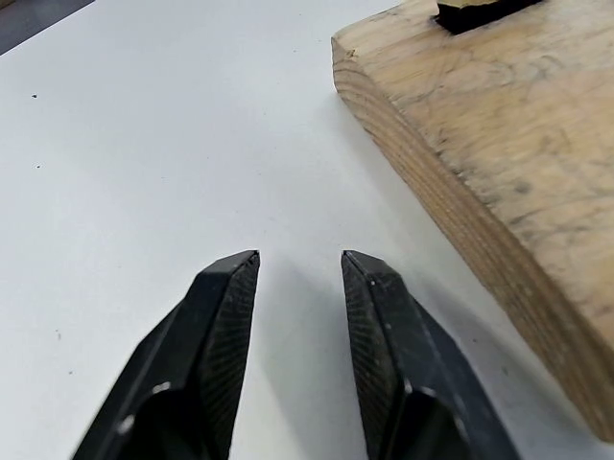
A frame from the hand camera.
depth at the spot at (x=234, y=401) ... 7.1 cm
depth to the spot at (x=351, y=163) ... 12.4 cm
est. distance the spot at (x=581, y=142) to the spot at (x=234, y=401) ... 11.4 cm
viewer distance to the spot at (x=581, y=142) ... 7.9 cm
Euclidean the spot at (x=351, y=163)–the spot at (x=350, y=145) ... 1.0 cm
